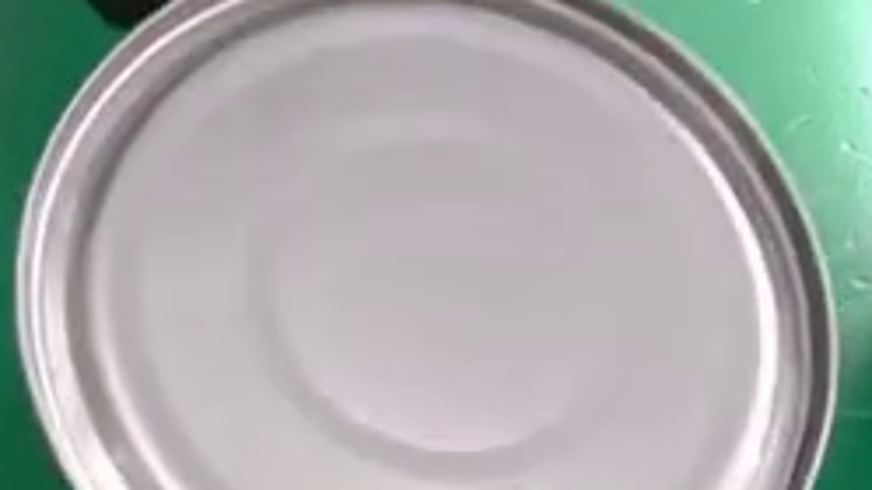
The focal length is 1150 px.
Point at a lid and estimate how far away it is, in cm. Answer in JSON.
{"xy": [421, 274], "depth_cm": 11.5}
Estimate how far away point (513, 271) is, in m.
0.12
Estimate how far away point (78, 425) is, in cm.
10.3
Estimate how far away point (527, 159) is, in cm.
12.1
